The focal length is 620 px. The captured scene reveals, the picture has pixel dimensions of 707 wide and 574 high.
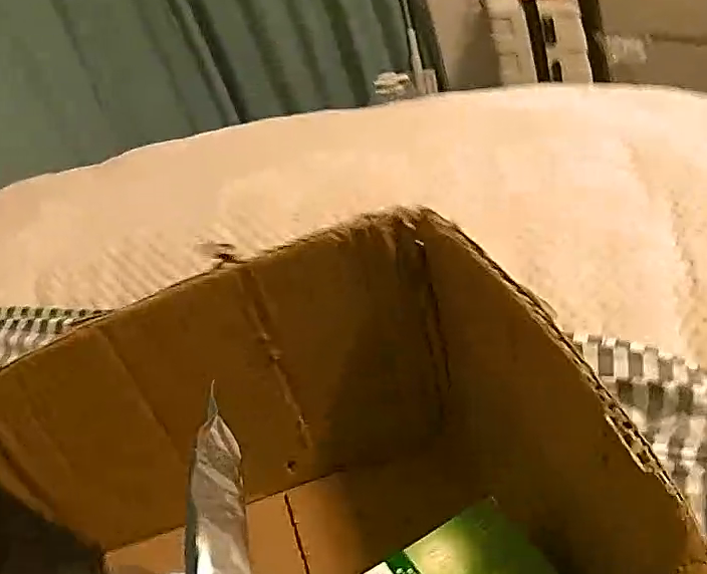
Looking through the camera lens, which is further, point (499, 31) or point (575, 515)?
point (499, 31)

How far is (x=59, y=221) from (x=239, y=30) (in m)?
2.091

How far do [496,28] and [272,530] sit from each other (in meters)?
1.739

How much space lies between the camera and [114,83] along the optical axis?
2.023 metres

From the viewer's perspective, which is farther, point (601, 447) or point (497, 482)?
point (497, 482)

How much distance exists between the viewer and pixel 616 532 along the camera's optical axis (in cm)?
16.8

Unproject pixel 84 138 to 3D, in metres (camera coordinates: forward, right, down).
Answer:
(1.824, -0.823, -0.510)

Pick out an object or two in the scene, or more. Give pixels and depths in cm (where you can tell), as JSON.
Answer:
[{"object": "flat foil packet", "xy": [215, 566]}, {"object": "cream quilted bed", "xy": [521, 163], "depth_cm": 50.2}]

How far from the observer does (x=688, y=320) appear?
0.378 m

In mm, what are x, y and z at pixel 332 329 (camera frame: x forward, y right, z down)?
(297, -10, 20)

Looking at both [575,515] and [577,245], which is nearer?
[575,515]

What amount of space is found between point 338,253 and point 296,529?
0.511ft

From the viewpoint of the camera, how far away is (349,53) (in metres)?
2.428

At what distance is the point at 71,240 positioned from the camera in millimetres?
589

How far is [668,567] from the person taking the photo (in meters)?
0.139

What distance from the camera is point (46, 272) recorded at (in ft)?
1.849

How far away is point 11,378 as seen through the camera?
10.29 inches

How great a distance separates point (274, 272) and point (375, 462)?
12.9cm
